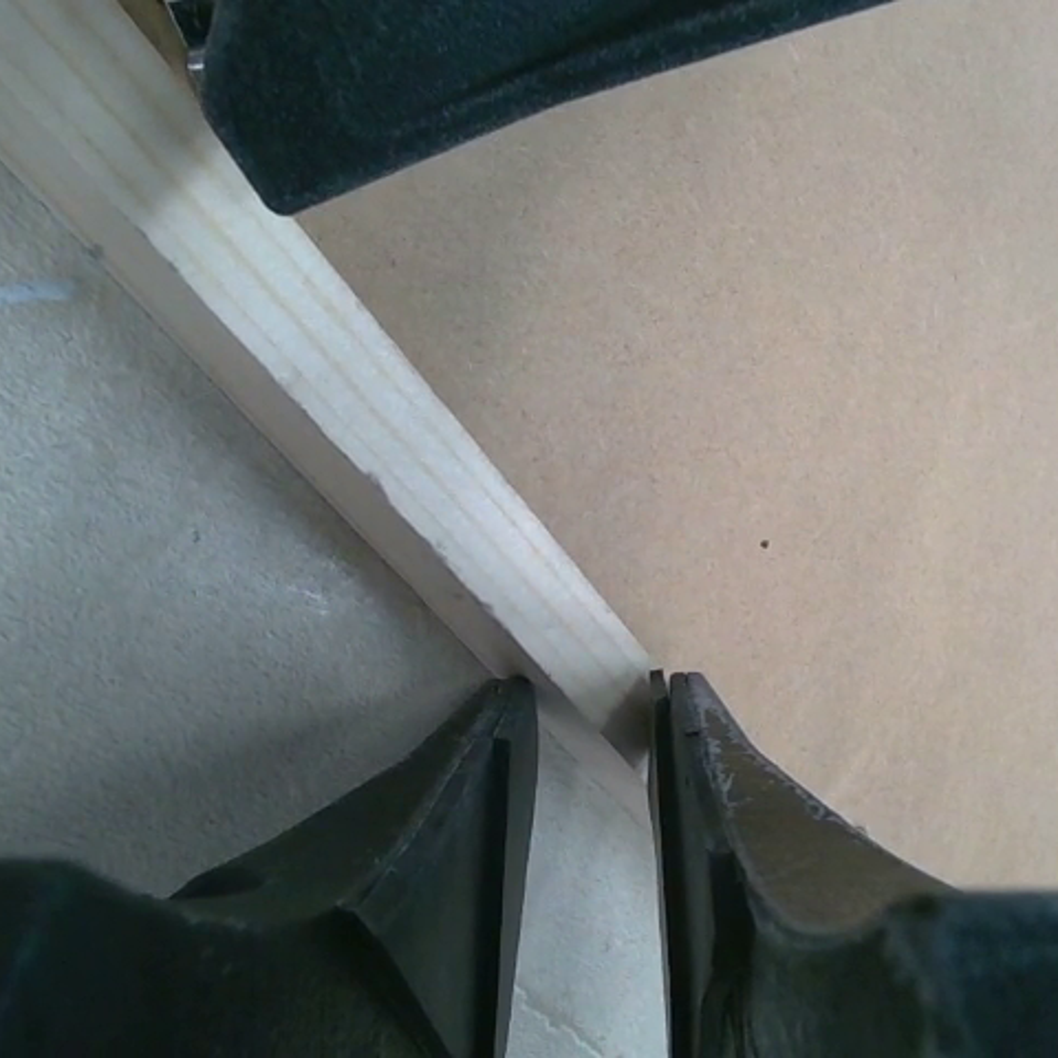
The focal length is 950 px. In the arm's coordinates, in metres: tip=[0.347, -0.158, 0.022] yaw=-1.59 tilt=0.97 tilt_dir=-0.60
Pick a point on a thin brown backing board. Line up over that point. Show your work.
Thin brown backing board: at (829, 309)
Where the gripper would land: (597, 698)
Gap right in the image: about 0.066 m
Gap up in the image: about 0.068 m
Image right, in the arm's axes = (cos(yaw), sin(yaw)) = (cos(-1.59), sin(-1.59)) = (-0.019, -1.000)
Image up, in the arm's axes = (-sin(yaw), cos(yaw)) = (1.000, -0.019)
Move = gap right * image right + gap up * image up = 0.066 * (-0.019, -1.000) + 0.068 * (1.000, -0.019) = (0.067, -0.067) m
New position = tip + move = (0.347, -0.158) + (0.067, -0.067) = (0.414, -0.225) m
Length of the move = sqrt(0.067^2 + (-0.067)^2) = 0.095 m
Lined up already (within 0.02 m)? 0.095 >= 0.02, so no
